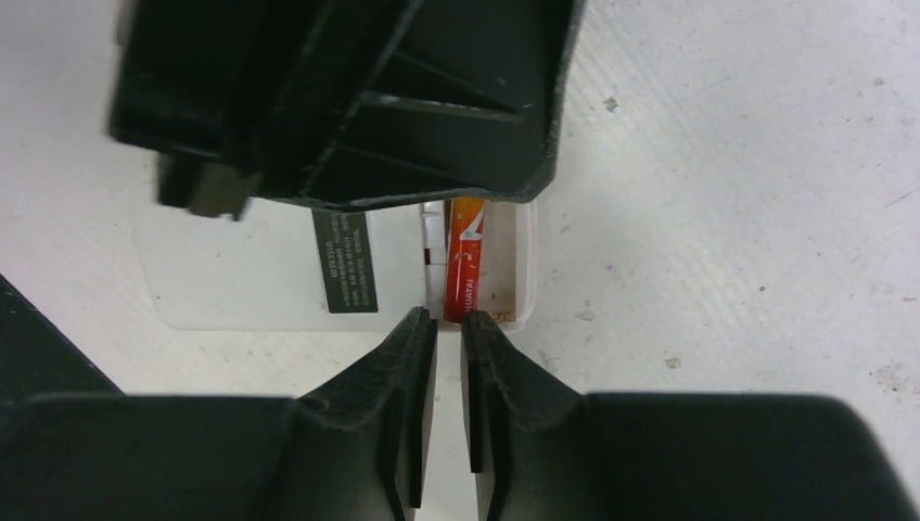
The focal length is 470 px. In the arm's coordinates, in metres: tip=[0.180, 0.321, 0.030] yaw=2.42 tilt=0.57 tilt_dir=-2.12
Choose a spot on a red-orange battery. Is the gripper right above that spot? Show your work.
Red-orange battery: pixel (464, 250)
Where the gripper would land: (447, 316)
Error right in the image ≈ 0.006 m
Error up in the image ≈ 0.021 m
Image right, in the arm's axes = (cos(yaw), sin(yaw)) = (cos(2.42), sin(2.42)) = (-0.751, 0.661)
Image up, in the arm's axes = (-sin(yaw), cos(yaw)) = (-0.661, -0.751)
Move = error right × image right + error up × image up = 0.006 × (-0.751, 0.661) + 0.021 × (-0.661, -0.751) = (-0.018, -0.012) m
Target = tip + move = (0.180, 0.321) + (-0.018, -0.012) = (0.162, 0.309) m
Length of the move = √((-0.018)² + (-0.012)²) = 0.022 m
Lined up (within 0.02 m)? 0.022 ≥ 0.02, so no
